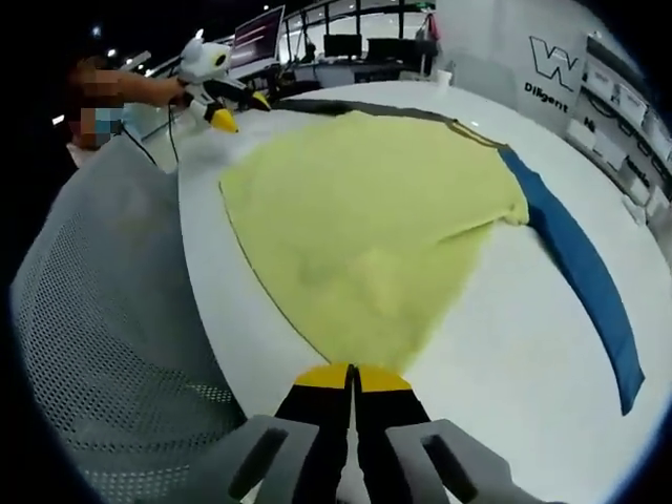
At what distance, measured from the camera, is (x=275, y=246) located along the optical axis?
17.4cm

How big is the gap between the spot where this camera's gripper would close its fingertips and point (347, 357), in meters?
0.013

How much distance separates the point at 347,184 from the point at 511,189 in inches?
8.07

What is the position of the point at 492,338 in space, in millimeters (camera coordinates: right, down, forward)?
(98, 52, 121)

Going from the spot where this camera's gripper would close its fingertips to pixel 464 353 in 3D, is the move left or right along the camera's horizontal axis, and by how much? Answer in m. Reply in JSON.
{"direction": "right", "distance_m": 0.062}

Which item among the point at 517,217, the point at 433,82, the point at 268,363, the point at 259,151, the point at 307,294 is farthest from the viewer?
the point at 433,82

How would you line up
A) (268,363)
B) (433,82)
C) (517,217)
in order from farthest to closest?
(433,82), (517,217), (268,363)

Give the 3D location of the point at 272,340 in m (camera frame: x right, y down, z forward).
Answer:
(-0.048, 0.050, 0.130)

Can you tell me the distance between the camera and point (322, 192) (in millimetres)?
210

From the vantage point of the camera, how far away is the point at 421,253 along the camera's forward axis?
0.533ft

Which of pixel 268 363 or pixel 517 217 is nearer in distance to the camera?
pixel 268 363

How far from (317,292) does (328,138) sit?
247 millimetres

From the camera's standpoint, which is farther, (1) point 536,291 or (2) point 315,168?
(2) point 315,168

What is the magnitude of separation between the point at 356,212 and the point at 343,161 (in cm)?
9.4

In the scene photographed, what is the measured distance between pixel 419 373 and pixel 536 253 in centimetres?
16.6

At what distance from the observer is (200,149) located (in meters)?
0.345

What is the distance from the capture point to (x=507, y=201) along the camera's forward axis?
19.8cm

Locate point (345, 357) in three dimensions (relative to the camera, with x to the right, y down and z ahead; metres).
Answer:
(-0.001, 0.056, 0.122)

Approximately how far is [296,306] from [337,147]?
0.222 metres

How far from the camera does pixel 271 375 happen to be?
117mm

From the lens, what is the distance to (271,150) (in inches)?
11.00

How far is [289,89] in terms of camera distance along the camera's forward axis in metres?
2.095

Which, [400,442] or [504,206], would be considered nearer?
[400,442]

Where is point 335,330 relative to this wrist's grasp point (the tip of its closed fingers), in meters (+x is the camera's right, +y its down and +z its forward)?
(-0.019, -0.013, 0.004)

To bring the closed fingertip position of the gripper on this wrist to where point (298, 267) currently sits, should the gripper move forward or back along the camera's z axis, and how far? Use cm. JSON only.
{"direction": "forward", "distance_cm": 3.3}

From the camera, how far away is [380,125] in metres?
0.314

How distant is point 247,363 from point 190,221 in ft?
0.599
